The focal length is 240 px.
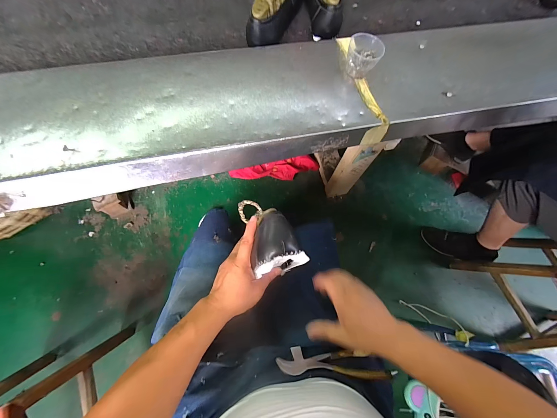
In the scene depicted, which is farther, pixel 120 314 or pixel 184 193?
pixel 184 193

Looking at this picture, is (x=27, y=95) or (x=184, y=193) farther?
(x=184, y=193)

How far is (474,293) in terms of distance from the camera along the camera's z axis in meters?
1.020

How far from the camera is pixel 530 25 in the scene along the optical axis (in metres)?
0.587

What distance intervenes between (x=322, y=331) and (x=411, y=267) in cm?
82.9

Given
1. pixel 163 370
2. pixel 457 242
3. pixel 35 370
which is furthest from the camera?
pixel 457 242

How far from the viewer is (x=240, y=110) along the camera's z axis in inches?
16.78

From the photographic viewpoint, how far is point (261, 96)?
435mm

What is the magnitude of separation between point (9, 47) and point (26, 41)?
0.104 feet

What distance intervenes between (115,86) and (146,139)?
124 millimetres

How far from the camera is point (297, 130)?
412 millimetres

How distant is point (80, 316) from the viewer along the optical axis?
3.037 ft

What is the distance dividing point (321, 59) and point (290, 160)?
26.09 inches

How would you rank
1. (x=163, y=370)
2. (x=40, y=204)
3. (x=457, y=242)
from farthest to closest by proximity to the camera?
1. (x=457, y=242)
2. (x=40, y=204)
3. (x=163, y=370)

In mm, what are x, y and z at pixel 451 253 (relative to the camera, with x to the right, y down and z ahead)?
(735, 188, 1017)

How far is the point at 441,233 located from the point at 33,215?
1.713 meters

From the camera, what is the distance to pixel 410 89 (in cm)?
47.1

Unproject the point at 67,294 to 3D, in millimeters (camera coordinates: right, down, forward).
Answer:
(-830, 338, 944)

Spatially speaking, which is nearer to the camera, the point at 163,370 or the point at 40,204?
the point at 163,370

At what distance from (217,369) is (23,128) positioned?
0.499 meters

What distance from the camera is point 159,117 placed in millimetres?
409

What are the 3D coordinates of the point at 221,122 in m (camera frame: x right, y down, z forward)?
(-0.099, -0.150, 0.417)

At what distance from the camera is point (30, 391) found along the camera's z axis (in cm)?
52.7
